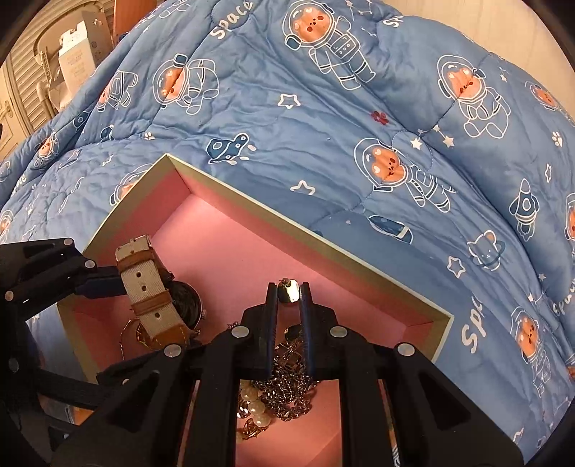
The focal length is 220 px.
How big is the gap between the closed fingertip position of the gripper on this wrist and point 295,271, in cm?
1.5

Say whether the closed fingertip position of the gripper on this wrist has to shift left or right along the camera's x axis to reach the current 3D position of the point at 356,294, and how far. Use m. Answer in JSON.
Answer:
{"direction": "right", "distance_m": 0.041}

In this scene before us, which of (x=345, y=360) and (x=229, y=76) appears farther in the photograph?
(x=229, y=76)

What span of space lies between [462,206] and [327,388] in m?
0.223

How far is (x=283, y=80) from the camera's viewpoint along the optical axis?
0.753 feet

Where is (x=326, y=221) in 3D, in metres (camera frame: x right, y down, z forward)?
(0.030, -0.008, 0.166)

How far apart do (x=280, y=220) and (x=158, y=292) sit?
64 mm

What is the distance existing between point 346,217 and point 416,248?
0.215 ft

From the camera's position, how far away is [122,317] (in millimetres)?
129

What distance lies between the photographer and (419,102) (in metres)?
0.178

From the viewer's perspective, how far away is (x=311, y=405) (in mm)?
100

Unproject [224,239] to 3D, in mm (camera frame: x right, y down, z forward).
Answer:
(-44, 6, 153)

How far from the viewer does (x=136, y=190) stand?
0.127m

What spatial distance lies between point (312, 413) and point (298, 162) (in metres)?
0.213

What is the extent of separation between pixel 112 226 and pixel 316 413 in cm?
18.0

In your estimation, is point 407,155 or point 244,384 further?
point 407,155

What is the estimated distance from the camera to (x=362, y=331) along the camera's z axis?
0.117m

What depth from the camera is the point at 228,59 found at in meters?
0.211

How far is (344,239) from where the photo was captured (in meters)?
0.153

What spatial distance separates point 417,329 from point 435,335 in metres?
0.023

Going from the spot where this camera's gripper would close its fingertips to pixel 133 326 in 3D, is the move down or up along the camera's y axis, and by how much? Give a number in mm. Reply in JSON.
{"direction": "down", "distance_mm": 35}

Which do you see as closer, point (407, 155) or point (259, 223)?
point (259, 223)

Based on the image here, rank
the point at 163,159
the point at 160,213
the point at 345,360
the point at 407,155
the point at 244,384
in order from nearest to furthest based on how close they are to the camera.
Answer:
the point at 345,360, the point at 244,384, the point at 163,159, the point at 160,213, the point at 407,155

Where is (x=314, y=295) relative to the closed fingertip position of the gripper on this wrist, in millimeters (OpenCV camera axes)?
(16, 2, 2)

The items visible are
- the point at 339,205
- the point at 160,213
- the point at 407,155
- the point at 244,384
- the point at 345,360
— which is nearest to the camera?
the point at 345,360

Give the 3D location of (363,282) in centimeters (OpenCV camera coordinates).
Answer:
(3.8, 2.5, 10.4)

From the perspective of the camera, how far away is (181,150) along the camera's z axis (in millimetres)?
230
